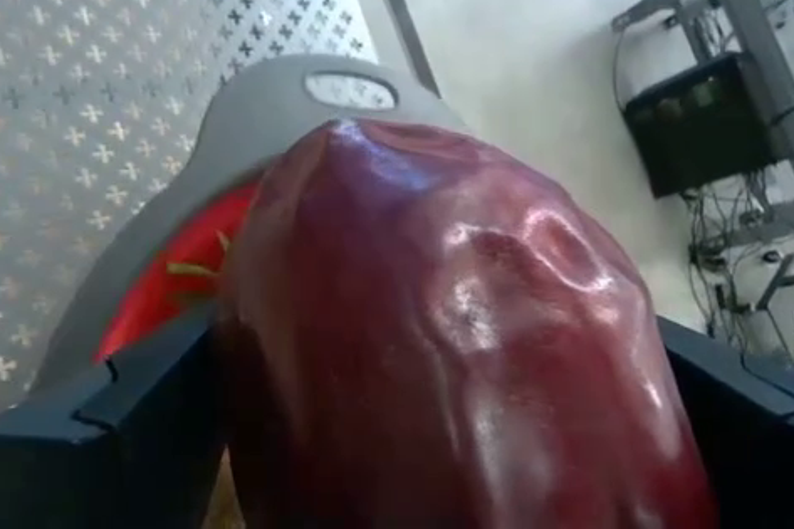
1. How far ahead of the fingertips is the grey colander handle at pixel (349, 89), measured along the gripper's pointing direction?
7.9 cm.
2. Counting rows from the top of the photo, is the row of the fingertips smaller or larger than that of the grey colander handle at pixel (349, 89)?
Larger.
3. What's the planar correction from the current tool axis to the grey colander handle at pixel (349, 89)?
Left: 1.6 cm, up: 3.5 cm.
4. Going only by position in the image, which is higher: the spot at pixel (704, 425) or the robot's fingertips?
The robot's fingertips.
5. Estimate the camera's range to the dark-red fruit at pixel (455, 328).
6.1 cm.
